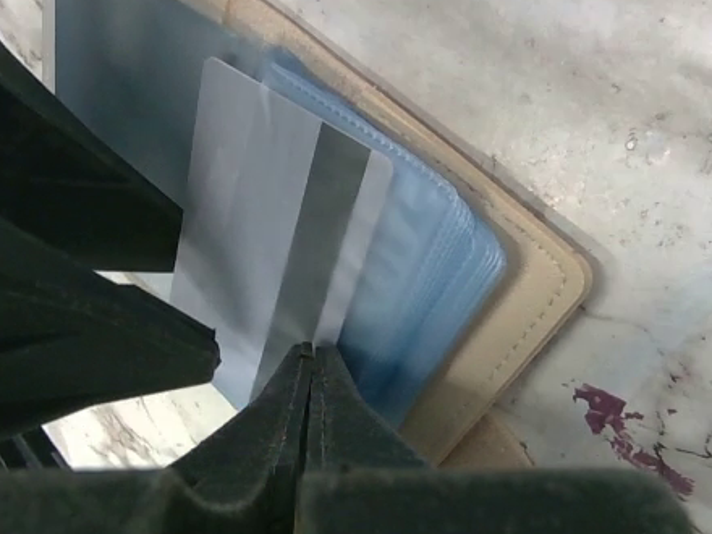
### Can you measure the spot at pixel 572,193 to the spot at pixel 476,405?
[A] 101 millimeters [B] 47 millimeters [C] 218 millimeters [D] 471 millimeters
[B] 47 millimeters

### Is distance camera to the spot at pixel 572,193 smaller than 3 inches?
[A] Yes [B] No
[B] No

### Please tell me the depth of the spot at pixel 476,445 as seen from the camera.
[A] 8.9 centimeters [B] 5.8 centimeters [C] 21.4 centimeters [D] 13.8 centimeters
[D] 13.8 centimeters

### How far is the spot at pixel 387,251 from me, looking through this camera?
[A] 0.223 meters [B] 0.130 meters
[B] 0.130 meters

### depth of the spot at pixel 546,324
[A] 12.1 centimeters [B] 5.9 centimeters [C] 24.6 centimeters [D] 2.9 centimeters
[A] 12.1 centimeters

